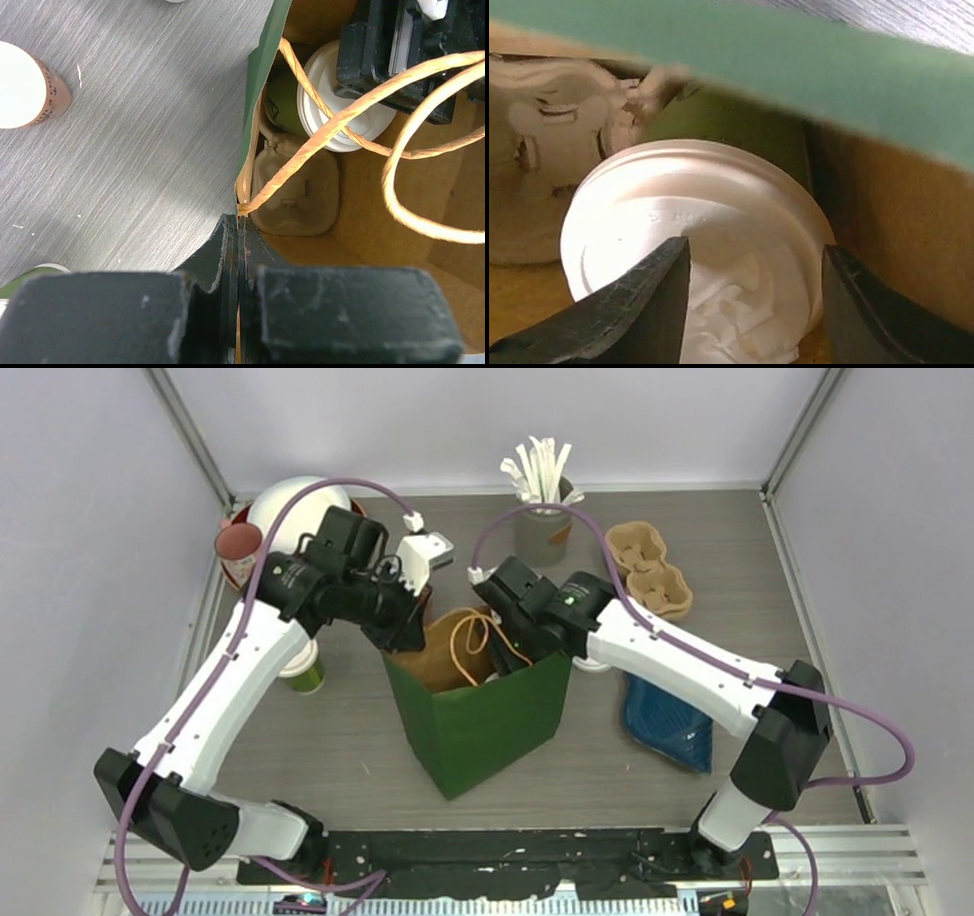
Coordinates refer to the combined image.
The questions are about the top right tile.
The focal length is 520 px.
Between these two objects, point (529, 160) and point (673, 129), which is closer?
point (673, 129)

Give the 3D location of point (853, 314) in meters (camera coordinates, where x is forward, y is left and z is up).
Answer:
(0.099, -0.024, -0.026)

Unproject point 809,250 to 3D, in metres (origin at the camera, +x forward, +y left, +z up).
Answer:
(0.150, -0.023, -0.020)

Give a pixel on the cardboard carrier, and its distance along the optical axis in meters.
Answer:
(511, 152), 0.292 meters

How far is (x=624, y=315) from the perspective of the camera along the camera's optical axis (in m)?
0.091

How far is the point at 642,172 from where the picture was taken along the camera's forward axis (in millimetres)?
147

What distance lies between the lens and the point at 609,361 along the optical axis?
7.6 cm

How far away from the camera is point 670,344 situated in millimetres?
122

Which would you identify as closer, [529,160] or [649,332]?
[649,332]

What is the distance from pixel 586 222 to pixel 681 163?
33mm

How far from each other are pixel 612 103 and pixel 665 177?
0.130 m

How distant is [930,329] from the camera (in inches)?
3.20

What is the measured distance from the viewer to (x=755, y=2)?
0.265 meters

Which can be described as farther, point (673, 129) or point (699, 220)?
point (673, 129)

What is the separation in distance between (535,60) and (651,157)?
0.141 meters

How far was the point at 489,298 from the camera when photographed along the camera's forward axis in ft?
0.777

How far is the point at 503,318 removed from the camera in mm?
223

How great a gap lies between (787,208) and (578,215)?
6.1cm

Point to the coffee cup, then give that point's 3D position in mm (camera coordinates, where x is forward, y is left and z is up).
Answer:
[702,209], at (144, 8, -8)
